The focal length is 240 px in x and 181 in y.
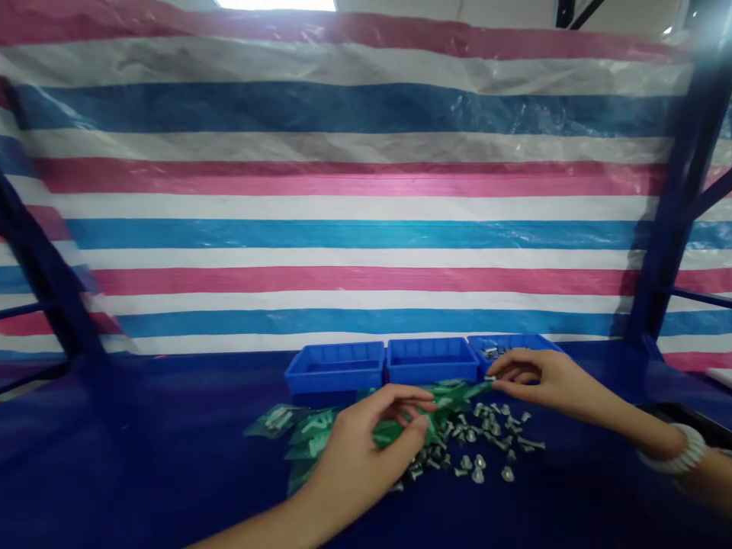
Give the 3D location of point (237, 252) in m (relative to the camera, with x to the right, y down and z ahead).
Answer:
(-0.264, -0.061, 0.566)

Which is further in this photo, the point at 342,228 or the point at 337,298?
the point at 337,298

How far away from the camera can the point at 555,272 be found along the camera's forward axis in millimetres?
455

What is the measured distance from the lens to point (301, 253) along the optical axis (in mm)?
548

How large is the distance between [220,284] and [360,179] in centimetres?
41.8

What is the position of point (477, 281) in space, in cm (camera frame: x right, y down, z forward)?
(24.1, 2.2, 49.3)

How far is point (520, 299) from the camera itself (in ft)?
1.59

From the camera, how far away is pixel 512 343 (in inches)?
17.46

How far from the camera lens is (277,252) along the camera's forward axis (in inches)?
21.89

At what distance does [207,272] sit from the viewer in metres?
0.58

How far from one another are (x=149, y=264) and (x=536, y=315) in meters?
0.84

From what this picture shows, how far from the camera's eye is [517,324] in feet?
1.68

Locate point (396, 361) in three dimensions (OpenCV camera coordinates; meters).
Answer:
(0.060, 0.217, 0.460)

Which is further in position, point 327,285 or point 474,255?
point 327,285

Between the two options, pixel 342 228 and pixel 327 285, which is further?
pixel 327 285

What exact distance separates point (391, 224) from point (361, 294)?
21.2cm

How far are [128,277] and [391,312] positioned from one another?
555mm

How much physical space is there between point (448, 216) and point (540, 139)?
0.718 ft

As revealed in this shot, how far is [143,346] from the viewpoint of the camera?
0.63 meters

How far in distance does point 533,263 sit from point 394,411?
0.44 metres

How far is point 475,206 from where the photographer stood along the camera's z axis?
1.440 ft
